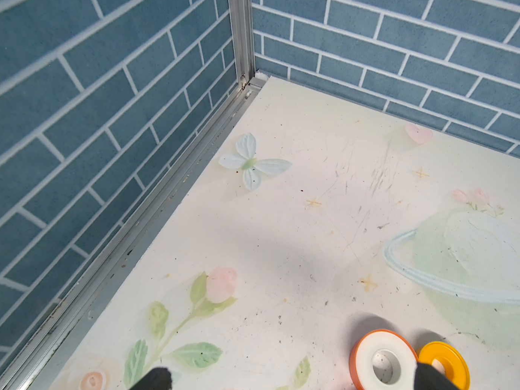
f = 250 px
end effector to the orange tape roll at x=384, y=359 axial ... 0.138 metres
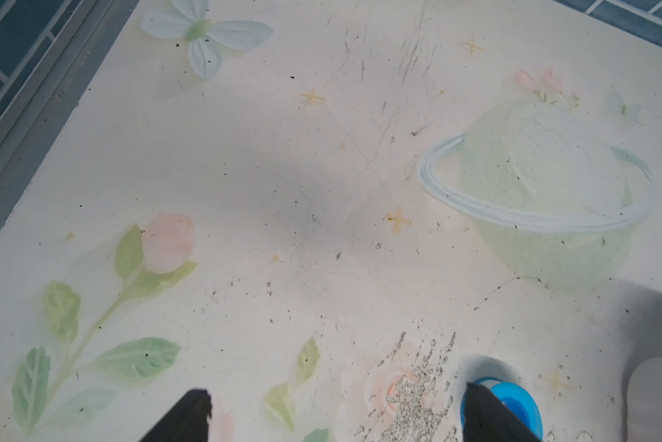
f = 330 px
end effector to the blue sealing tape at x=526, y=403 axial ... 0.097 metres
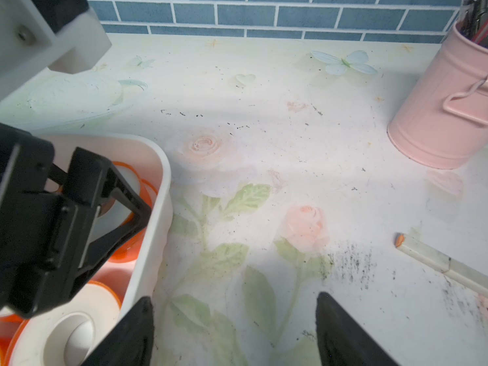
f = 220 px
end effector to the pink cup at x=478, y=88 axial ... 0.147 metres
